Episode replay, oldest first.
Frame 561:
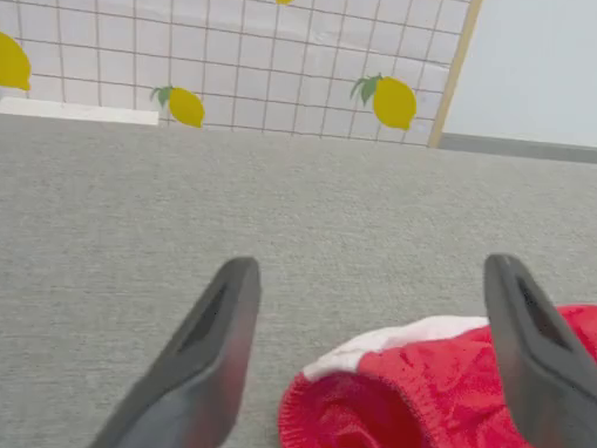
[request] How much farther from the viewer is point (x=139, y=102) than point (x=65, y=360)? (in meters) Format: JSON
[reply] {"value_m": 0.680}
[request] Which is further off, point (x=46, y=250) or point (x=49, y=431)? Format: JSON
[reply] {"value": "point (x=46, y=250)"}
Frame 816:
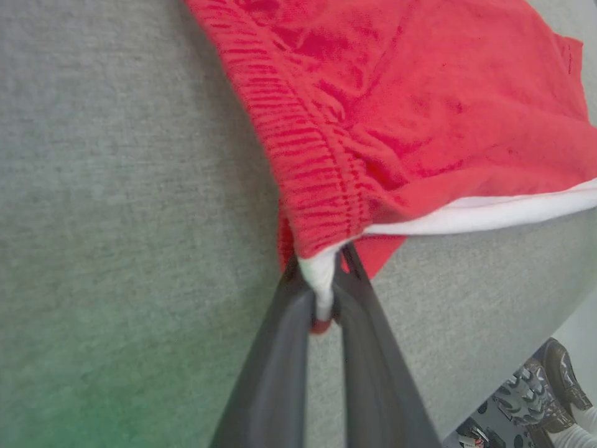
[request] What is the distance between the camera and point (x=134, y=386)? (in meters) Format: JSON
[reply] {"value_m": 0.083}
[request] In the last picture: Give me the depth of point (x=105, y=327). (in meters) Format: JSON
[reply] {"value_m": 0.081}
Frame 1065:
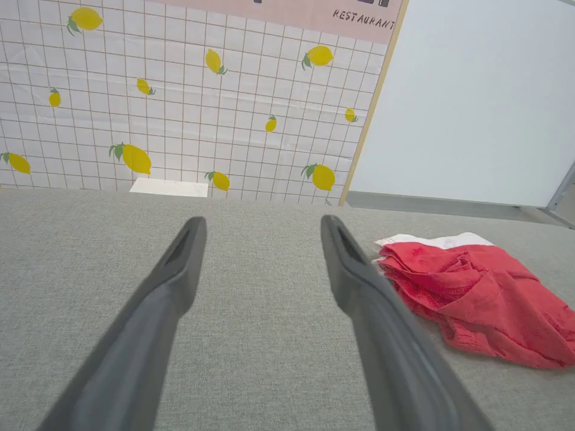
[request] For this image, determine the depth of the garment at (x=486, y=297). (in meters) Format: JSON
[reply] {"value_m": 0.264}
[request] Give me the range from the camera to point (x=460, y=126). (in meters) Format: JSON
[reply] {"value_m": 1.183}
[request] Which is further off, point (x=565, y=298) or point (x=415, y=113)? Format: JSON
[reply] {"value": "point (x=415, y=113)"}
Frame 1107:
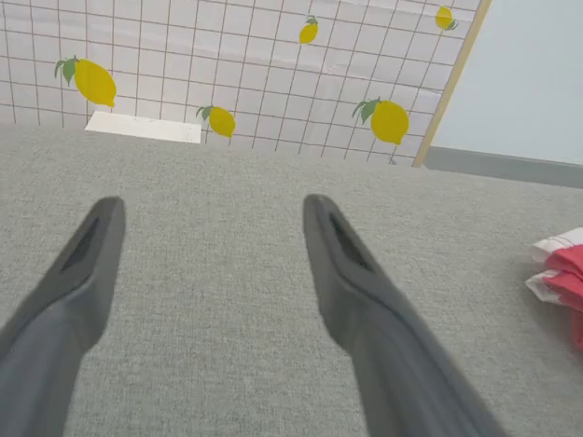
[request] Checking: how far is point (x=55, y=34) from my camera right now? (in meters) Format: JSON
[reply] {"value_m": 0.745}
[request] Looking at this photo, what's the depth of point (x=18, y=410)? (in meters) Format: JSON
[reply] {"value_m": 0.059}
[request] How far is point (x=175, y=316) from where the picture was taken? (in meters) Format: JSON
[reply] {"value_m": 0.236}
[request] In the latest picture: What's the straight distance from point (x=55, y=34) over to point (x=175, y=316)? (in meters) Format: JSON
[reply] {"value_m": 0.737}
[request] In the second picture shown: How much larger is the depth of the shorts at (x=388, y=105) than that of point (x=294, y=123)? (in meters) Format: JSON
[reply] {"value_m": 0.032}
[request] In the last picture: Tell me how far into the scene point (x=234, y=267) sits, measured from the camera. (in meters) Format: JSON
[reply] {"value_m": 0.275}
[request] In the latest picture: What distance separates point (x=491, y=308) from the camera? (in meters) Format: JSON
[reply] {"value_m": 0.302}
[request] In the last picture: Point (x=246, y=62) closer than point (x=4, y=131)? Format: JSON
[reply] {"value": false}
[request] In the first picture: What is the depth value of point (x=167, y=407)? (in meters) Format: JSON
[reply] {"value_m": 0.081}
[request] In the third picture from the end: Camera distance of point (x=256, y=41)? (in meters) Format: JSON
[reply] {"value_m": 0.108}
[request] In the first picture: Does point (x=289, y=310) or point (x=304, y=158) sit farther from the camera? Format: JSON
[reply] {"value": "point (x=304, y=158)"}
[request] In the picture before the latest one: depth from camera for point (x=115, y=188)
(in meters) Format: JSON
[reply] {"value_m": 0.864}
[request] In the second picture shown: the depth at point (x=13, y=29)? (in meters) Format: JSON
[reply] {"value_m": 0.080}
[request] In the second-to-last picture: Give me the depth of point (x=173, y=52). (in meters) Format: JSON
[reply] {"value_m": 0.702}
